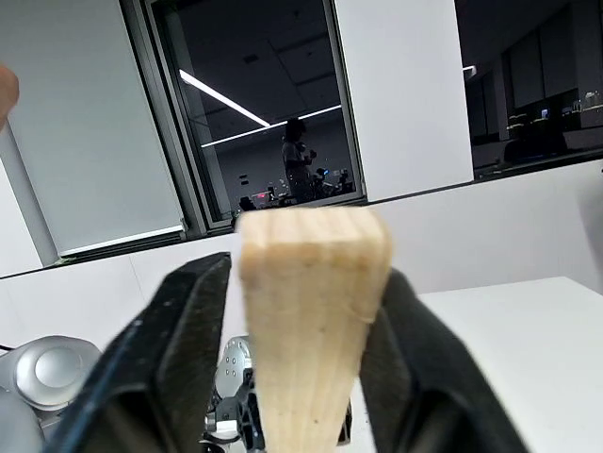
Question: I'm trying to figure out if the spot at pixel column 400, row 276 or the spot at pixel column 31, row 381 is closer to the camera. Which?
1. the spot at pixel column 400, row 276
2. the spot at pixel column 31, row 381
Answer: 1

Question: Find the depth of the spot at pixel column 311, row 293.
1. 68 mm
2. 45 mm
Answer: 1

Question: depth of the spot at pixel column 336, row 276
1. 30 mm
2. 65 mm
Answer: 2

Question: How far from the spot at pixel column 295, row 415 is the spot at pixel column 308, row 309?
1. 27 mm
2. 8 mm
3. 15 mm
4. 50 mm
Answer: 4

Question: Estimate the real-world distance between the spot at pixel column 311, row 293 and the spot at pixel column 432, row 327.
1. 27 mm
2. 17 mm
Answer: 1

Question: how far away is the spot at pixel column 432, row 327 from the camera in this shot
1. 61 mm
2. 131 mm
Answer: 1

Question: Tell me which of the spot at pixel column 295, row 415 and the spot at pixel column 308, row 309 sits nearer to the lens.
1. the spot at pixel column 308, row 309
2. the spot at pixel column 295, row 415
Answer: 1

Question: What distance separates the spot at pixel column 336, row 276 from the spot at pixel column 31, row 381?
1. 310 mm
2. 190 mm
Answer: 1

